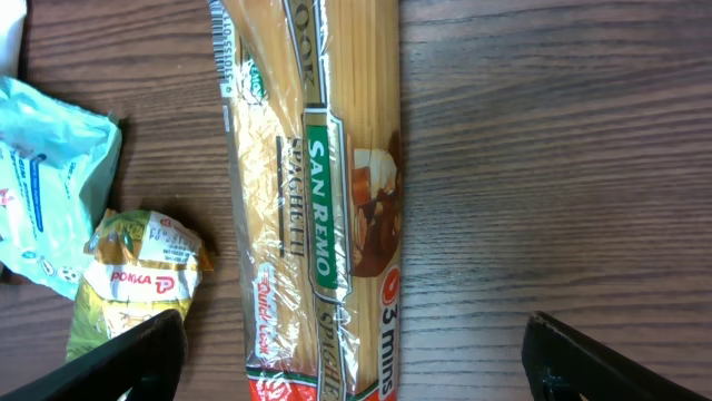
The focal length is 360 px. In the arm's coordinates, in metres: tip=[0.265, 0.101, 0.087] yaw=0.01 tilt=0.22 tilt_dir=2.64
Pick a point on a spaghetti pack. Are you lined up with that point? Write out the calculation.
Spaghetti pack: at (317, 201)
Going straight down, the gripper lands at: (379, 240)
Error right in the image ≈ -0.025 m
Error up in the image ≈ 0.017 m
Image right, in the arm's axes = (cos(yaw), sin(yaw)) = (cos(0.01), sin(0.01)) = (1.000, 0.010)
Image up, in the arm's axes = (-sin(yaw), cos(yaw)) = (-0.010, 1.000)
Move = error right · image right + error up · image up = -0.025 · (1.000, 0.010) + 0.017 · (-0.010, 1.000) = (-0.025, 0.017) m
Target = tip + move = (0.265, 0.101) + (-0.025, 0.017) = (0.240, 0.118) m
Length of the move = √((-0.025)² + 0.017²) = 0.030 m
Lined up (within 0.02 m)? 0.030 ≥ 0.02, so no
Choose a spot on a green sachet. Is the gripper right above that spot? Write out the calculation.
Green sachet: at (132, 277)
Going straight down, the gripper lands at: (379, 240)
Error right in the image ≈ -0.121 m
Error up in the image ≈ -0.029 m
Image right, in the arm's axes = (cos(yaw), sin(yaw)) = (cos(0.01), sin(0.01)) = (1.000, 0.010)
Image up, in the arm's axes = (-sin(yaw), cos(yaw)) = (-0.010, 1.000)
Move = error right · image right + error up · image up = -0.121 · (1.000, 0.010) + (-0.029) · (-0.010, 1.000) = (-0.121, -0.030) m
Target = tip + move = (0.265, 0.101) + (-0.121, -0.030) = (0.144, 0.071) m
Length of the move = √((-0.121)² + (-0.030)²) = 0.125 m
Lined up (within 0.02 m)? 0.125 ≥ 0.02, so no
